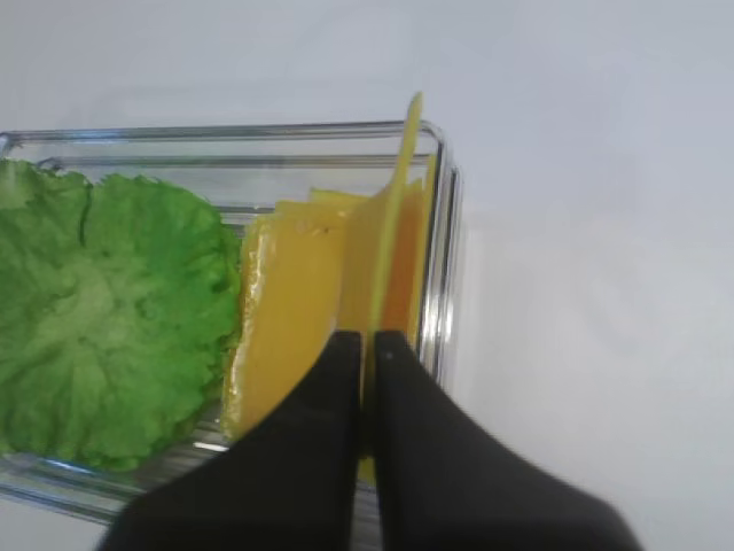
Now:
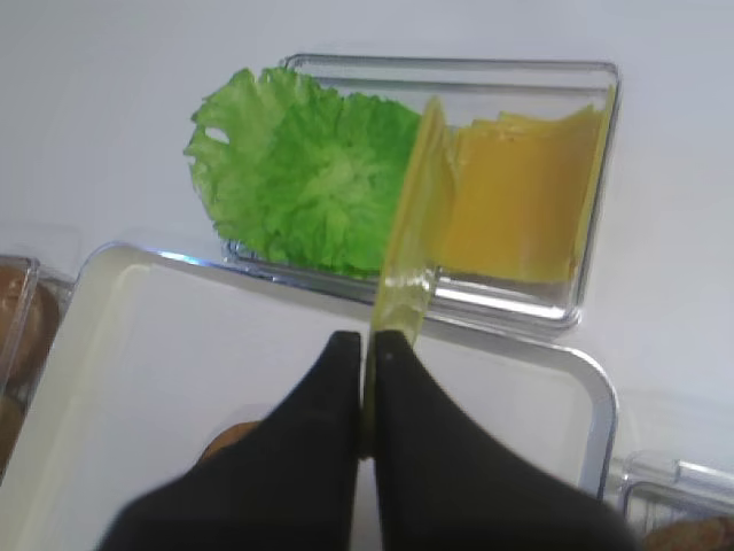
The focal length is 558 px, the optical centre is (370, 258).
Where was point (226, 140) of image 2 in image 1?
out of view
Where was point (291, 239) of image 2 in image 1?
[17, 419]
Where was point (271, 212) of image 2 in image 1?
out of view
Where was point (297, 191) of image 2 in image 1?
[20, 341]
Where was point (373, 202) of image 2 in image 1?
[141, 342]
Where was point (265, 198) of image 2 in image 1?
out of view
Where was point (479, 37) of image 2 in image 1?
[296, 71]
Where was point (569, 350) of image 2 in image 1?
out of view
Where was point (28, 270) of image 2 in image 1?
out of view
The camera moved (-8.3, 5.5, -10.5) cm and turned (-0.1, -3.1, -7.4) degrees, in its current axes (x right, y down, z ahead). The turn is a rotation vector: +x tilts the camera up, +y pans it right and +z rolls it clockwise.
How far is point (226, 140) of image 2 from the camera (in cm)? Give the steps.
Match in image 1: out of view, so can't triangulate
Depth by eye ≈ 31.9 cm
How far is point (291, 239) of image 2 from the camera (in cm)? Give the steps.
Match in image 1: (17, 419)
Lens distortion: small
Without the rotation = (17, 419) rotated by (0.1, 3.1, 7.4) degrees = (41, 369)
Shift in x = 41 - 291 = -250 px
Pixels from centre = 41 - 370 = -329 px
Depth = (focal length · move right - pixels from centre · move ahead) / shift = (558 · (-8.3) - (-329) · (-10.5)) / (-250) = (-4631.4 - 3454.5) / (-250) = -8085.9 / (-250) = 32.3 cm
